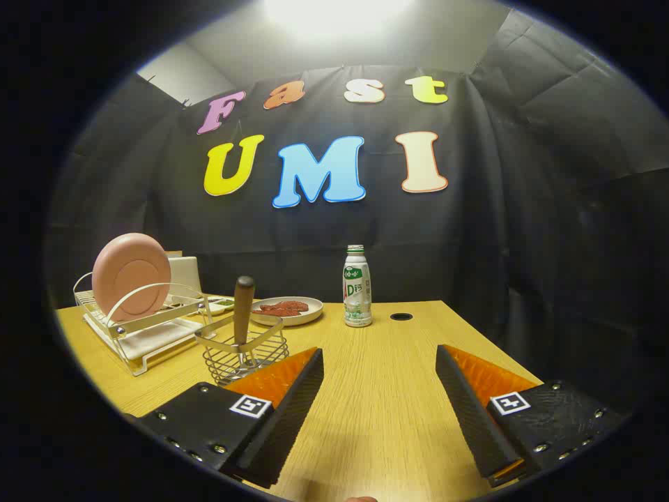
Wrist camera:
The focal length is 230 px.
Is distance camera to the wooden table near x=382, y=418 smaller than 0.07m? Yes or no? no
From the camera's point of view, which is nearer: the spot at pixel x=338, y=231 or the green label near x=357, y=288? It looks like the green label near x=357, y=288 is nearer.
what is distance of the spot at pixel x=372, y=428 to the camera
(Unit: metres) Its depth is about 0.140m.
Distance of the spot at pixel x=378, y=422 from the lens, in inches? About 5.8in.
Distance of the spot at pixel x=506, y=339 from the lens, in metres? 0.566m from the camera.
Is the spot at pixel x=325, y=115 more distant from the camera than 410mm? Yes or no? yes
